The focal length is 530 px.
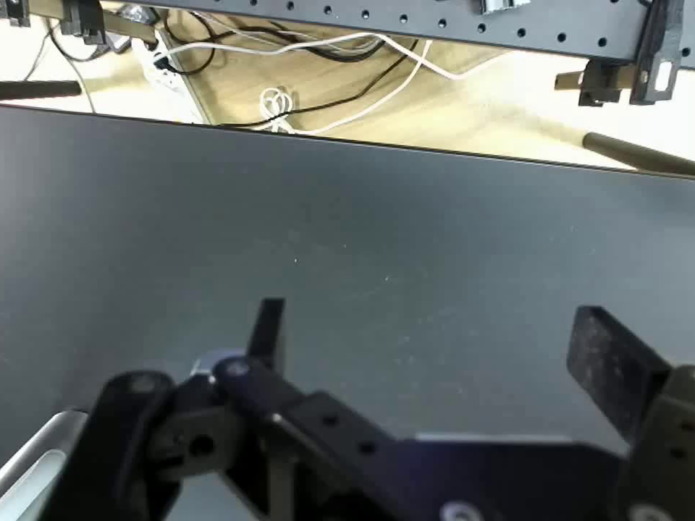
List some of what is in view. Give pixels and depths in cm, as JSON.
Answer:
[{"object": "perforated metal plate", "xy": [445, 27], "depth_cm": 43.5}, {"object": "jug", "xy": [22, 466], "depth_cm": 57.9}]

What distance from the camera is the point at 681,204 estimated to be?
0.518 m

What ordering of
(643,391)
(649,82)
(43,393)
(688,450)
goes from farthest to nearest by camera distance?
(43,393), (649,82), (643,391), (688,450)

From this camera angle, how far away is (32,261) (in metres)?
0.608

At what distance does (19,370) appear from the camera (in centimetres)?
65.8

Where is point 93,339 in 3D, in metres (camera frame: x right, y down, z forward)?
(-0.306, 0.095, 0.631)

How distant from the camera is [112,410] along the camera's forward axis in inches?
3.86

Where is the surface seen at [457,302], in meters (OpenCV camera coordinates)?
(0.117, 0.044, 0.568)

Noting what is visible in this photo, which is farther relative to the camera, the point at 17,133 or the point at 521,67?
the point at 521,67

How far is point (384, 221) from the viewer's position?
1.800ft

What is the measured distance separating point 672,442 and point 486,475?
31 millimetres

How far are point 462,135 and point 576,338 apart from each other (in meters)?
1.213

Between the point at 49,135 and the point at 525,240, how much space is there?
510 mm

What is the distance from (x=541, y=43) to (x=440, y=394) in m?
0.374

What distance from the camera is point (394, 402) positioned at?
2.017 ft

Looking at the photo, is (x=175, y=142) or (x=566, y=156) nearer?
(x=175, y=142)

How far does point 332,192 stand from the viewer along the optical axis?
54.5 centimetres

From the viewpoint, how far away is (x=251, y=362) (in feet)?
0.388
